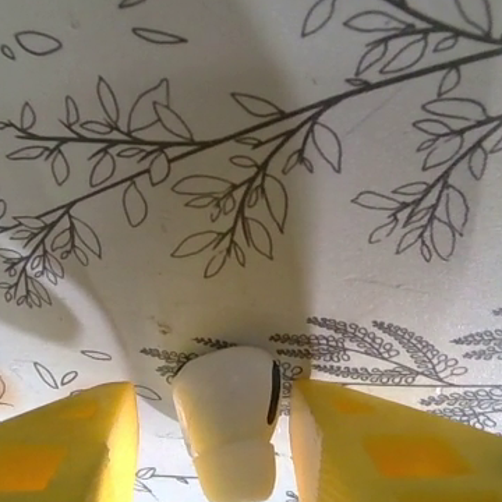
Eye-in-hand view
L/R offset to the earbud seen at (226, 391) from the tips (cm)? -> 0.2 to the right
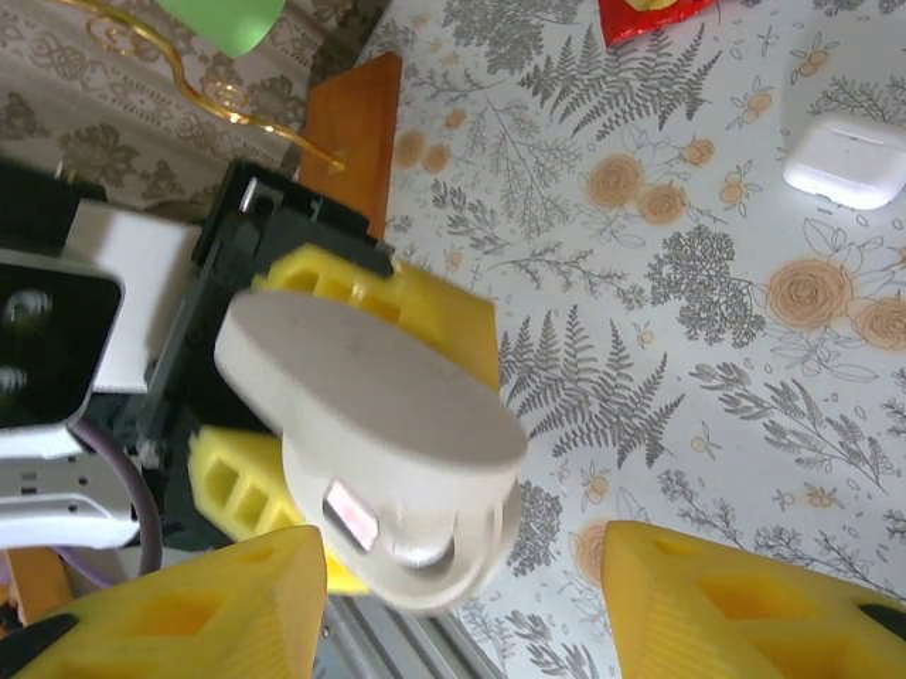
L/R offset to the red snack packet seen at (624, 21) from the tips (cm)? -> 12.3 to the right
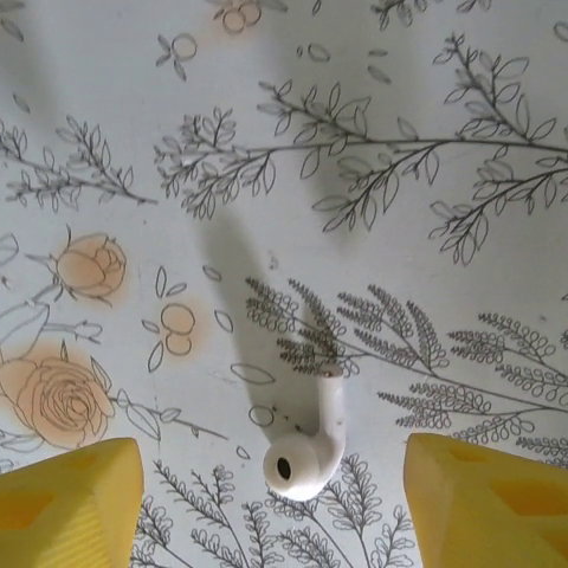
L/R offset to the earbud seen at (301, 462) from the tips (cm)? -> 0.7 to the right
